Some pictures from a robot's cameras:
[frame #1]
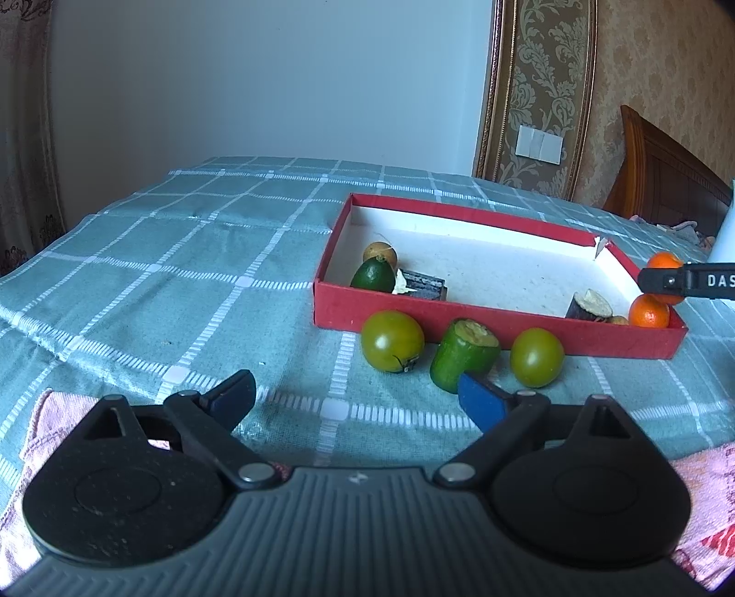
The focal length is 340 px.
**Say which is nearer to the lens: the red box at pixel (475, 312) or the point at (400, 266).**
the red box at pixel (475, 312)

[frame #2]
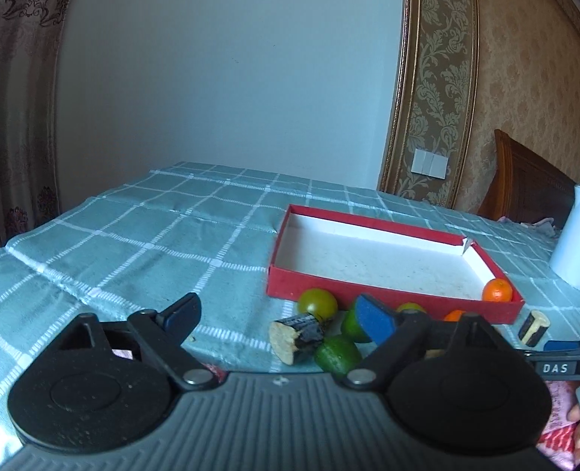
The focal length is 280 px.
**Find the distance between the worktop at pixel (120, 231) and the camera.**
31.8cm

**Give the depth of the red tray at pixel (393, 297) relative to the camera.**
23.8cm

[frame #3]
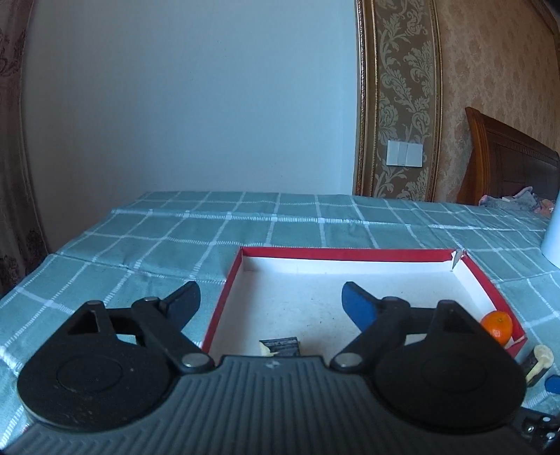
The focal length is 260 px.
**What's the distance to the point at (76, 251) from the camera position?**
35.4cm

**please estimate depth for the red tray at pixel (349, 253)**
31.9cm

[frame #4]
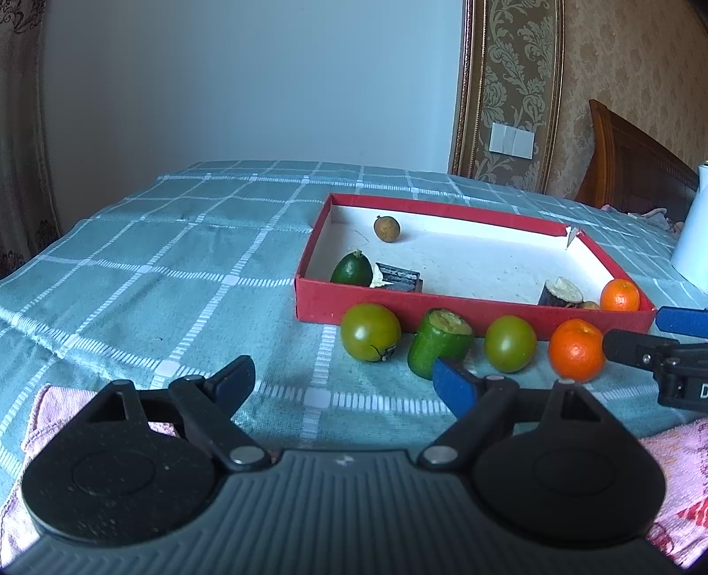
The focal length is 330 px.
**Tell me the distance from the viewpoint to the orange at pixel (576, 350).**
16.1cm

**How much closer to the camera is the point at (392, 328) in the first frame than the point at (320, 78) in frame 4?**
55.6cm

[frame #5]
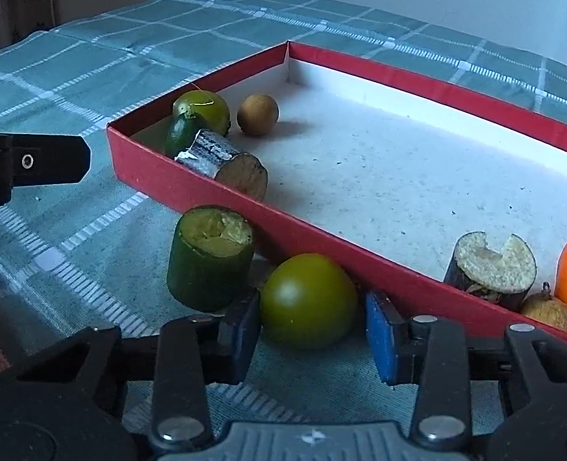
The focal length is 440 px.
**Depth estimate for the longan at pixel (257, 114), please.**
26.1cm

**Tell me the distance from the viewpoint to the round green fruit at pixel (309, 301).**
14.7cm

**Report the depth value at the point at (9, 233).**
19.5cm

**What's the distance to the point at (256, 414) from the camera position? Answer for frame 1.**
15.1cm

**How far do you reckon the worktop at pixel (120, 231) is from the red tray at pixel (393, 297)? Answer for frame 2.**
33.3cm

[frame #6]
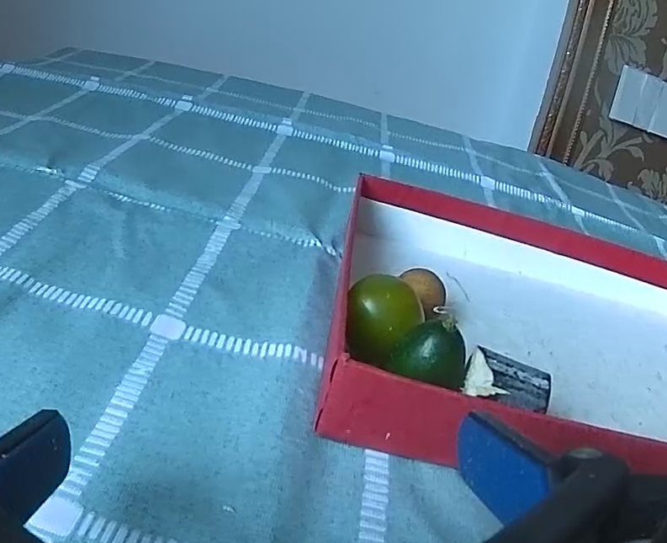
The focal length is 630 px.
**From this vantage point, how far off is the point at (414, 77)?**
86.7cm

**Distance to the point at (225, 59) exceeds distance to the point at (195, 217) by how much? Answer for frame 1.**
30.6cm

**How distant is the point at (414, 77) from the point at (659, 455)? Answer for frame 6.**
75.7cm

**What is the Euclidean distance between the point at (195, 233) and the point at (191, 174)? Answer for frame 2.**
29.2cm

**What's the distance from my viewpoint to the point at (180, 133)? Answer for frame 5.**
21.3cm

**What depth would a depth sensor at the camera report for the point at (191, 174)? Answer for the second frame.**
59.2cm

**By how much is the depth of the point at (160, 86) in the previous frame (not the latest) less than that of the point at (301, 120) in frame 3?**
45.0cm

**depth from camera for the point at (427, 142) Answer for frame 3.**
82.6cm

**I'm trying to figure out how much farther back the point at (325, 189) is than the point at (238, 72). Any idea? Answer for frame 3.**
17.3cm

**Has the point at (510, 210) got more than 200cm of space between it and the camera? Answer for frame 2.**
no

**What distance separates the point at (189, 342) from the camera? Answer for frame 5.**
8.4cm

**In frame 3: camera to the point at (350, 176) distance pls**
83.6cm

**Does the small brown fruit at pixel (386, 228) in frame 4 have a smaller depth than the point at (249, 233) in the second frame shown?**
yes

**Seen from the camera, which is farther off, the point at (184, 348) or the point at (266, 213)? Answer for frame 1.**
the point at (266, 213)

